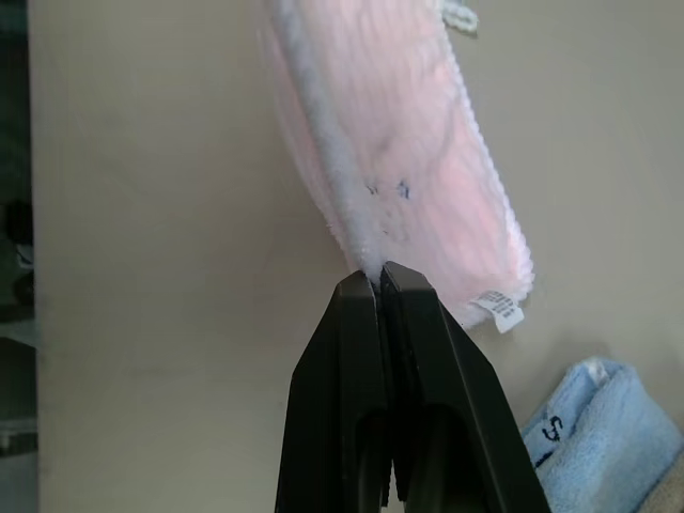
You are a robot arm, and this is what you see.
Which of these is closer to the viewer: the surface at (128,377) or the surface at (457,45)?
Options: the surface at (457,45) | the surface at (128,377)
the surface at (128,377)

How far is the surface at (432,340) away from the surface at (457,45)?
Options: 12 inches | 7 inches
12 inches

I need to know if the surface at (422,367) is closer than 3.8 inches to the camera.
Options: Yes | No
Yes

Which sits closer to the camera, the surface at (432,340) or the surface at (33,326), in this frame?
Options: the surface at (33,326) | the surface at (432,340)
the surface at (432,340)

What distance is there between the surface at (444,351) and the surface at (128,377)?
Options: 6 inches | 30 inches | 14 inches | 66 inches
6 inches

